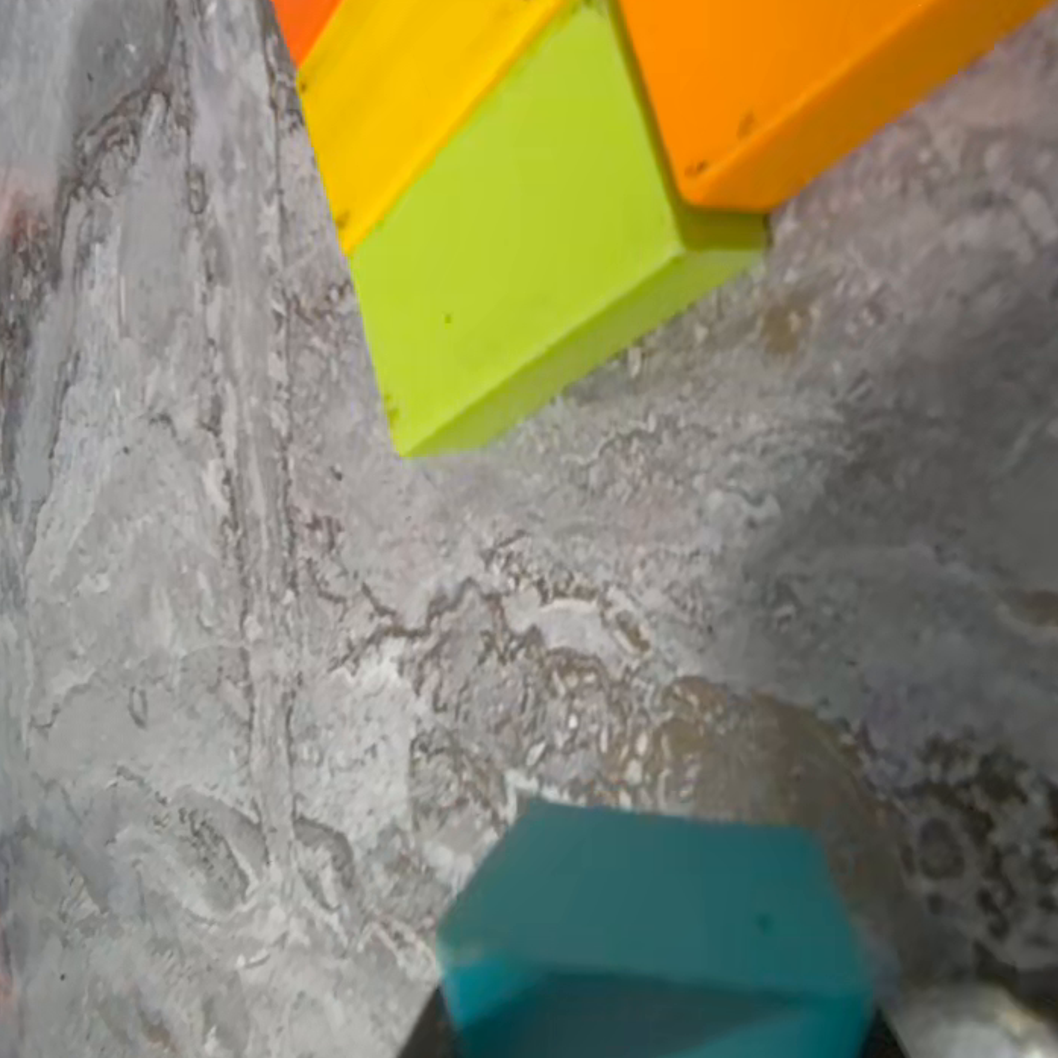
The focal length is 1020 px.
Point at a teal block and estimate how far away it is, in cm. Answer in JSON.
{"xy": [658, 990], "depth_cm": 7.7}
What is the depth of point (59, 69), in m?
0.285
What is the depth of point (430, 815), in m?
0.175
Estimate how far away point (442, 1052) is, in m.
0.081
